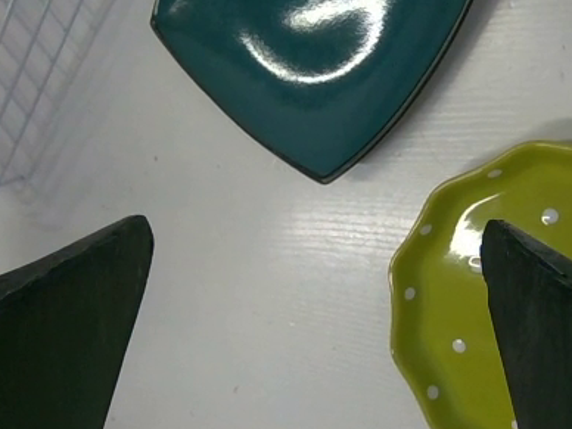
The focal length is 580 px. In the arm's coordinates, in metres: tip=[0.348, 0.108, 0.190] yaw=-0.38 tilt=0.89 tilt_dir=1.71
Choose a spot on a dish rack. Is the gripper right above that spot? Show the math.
Dish rack: at (0, 33)
Going straight down, the gripper lands at: (495, 160)
Error right in the image ~ -0.415 m
Error up in the image ~ 0.077 m
Image right, in the arm's axes = (cos(yaw), sin(yaw)) = (cos(-0.38), sin(-0.38)) = (0.929, -0.371)
Image up, in the arm's axes = (-sin(yaw), cos(yaw)) = (0.371, 0.929)
Move = error right * image right + error up * image up = -0.415 * (0.929, -0.371) + 0.077 * (0.371, 0.929) = (-0.357, 0.225) m
New position = tip + move = (0.348, 0.108) + (-0.357, 0.225) = (-0.009, 0.333) m
Distance to move = sqrt((-0.357)**2 + 0.225**2) = 0.422 m
Lined up (within 0.02 m)? 0.422 >= 0.02, so no
